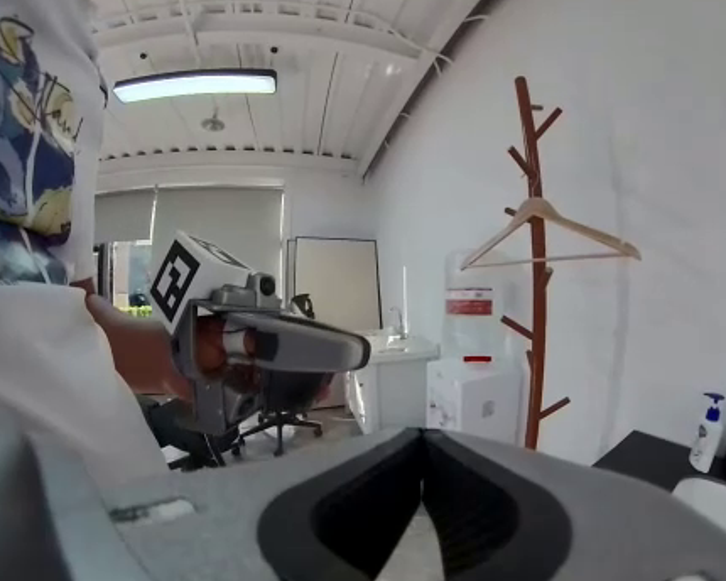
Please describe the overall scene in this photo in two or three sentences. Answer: This is an indoor room with white walls, a white ceiling and a long ceiling light. A person in a white shirt with a colourful print holds a grey device on the left, while a branching coat rack with a hanger stands on the right. In the background there are a water dispenser, a sink, an office chair and windows with blinds.
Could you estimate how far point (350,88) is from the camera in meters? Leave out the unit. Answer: 2.00
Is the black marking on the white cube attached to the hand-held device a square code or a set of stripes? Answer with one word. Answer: Code
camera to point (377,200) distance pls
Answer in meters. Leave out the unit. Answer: 2.93
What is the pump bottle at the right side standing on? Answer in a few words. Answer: A black surface
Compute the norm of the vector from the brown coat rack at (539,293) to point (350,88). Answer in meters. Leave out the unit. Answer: 2.42
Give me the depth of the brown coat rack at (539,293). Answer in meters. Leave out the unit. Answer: 0.49
